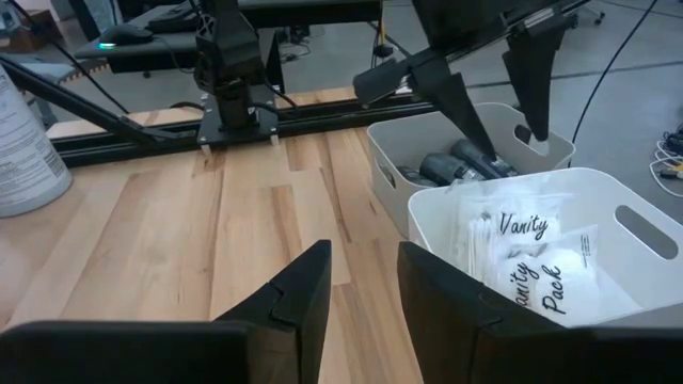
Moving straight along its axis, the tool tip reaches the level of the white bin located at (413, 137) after 333 mm.
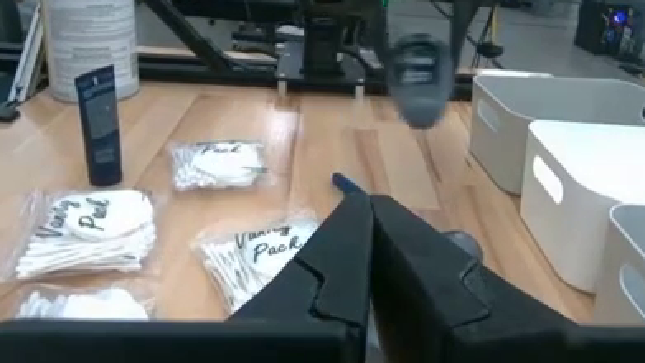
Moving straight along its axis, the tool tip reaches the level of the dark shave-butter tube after 325 mm.
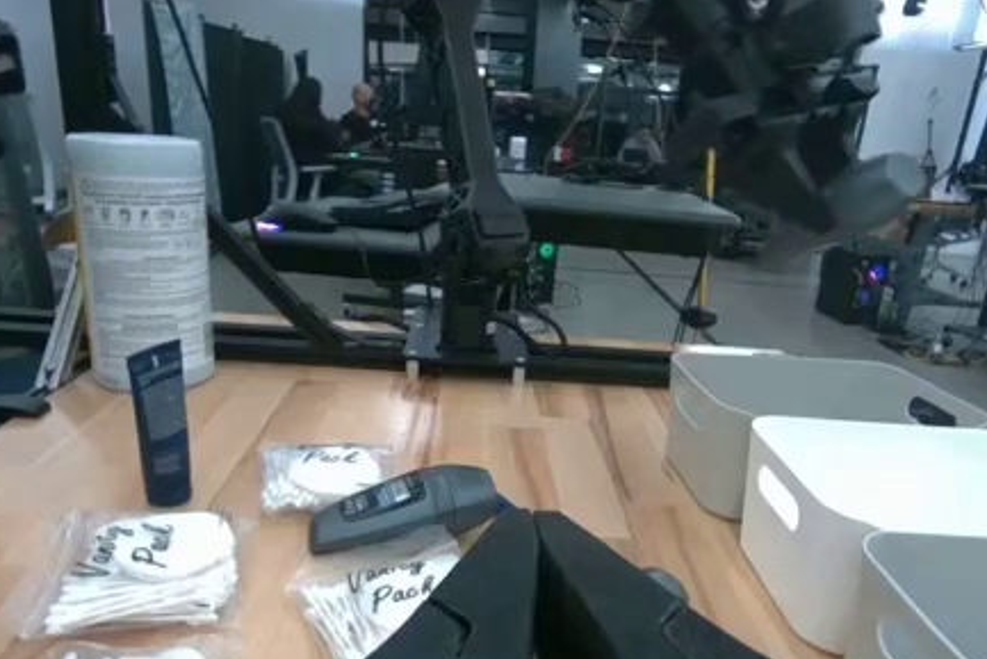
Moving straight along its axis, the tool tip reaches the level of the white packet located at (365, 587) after 216 mm.
